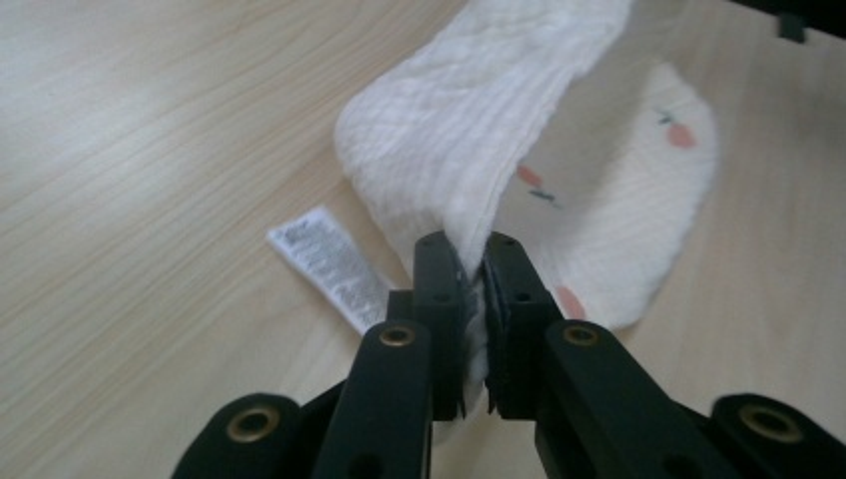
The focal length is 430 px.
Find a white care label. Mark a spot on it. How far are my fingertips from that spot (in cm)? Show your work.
Where the fingertips would meet: pixel (462, 264), depth ≈ 11.2 cm
White care label: pixel (312, 242), depth ≈ 18.5 cm
Ahead = object depth − fingertip depth = 18.5 − 11.2 = 7.3 cm
Right of the fingertips ≈ -5.7 cm
Down from the fingertips ≈ -0.5 cm
Total distance = √(ahead² + right² + down²) = √(7.3² + (-5.7)² + (-0.5)²) = 9.3 cm
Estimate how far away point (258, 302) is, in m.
0.168
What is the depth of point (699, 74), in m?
0.303
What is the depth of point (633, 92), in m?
0.275
